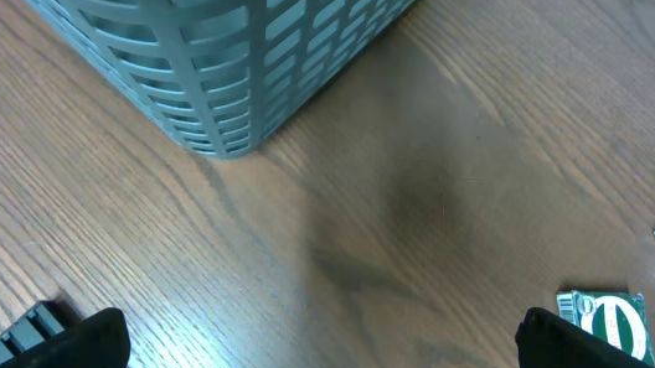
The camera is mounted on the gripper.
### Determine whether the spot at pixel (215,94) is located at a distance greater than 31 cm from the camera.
No

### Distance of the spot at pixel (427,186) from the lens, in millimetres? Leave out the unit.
368

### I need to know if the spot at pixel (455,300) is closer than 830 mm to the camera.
Yes

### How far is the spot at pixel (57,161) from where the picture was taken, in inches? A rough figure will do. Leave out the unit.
13

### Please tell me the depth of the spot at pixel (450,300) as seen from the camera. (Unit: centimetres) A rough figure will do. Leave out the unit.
34

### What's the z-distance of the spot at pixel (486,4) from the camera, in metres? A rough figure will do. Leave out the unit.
0.44

